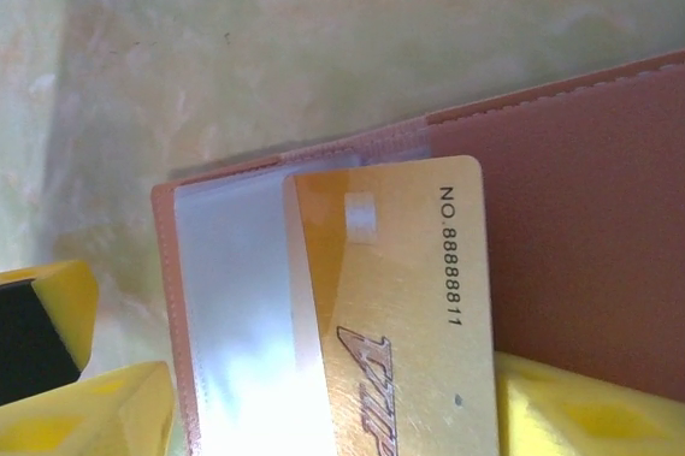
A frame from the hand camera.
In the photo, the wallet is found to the right of the gripper.
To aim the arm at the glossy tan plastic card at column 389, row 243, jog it 0.4 inches to the right and 1.3 inches up.
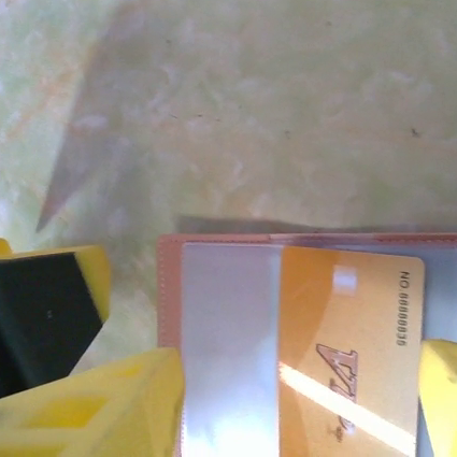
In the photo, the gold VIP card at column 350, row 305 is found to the right of the gripper.
